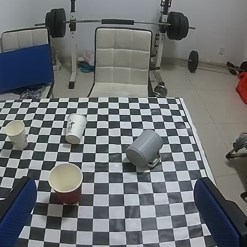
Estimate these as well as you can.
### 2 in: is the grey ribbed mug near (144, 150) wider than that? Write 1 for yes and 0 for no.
1

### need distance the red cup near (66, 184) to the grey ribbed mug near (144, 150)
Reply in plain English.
Looks like 10.0 in.

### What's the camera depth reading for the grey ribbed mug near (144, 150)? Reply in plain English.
Roughly 24.5 in.

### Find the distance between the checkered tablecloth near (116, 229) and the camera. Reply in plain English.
Estimated at 19.8 in.

